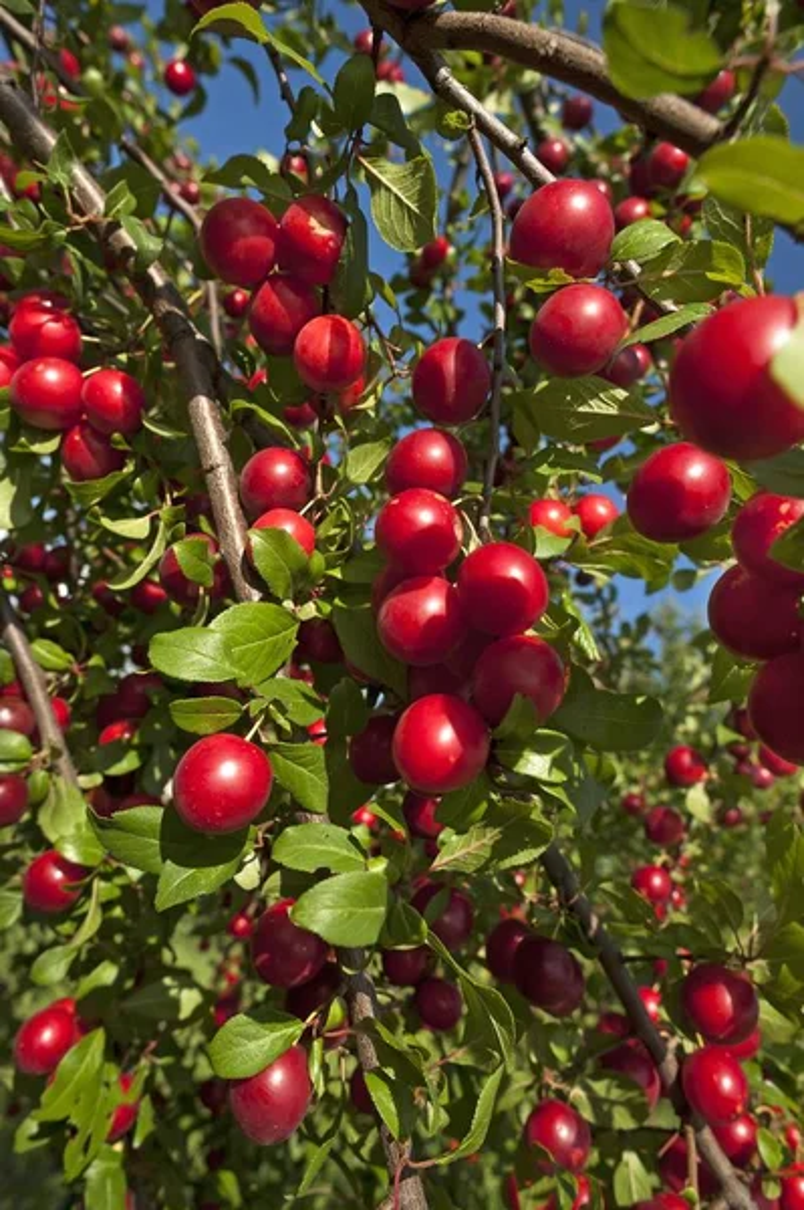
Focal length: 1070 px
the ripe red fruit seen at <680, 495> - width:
1.0 in
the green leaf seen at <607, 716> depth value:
12.6 in
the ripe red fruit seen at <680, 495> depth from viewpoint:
11.1 in
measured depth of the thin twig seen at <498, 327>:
12.9 in
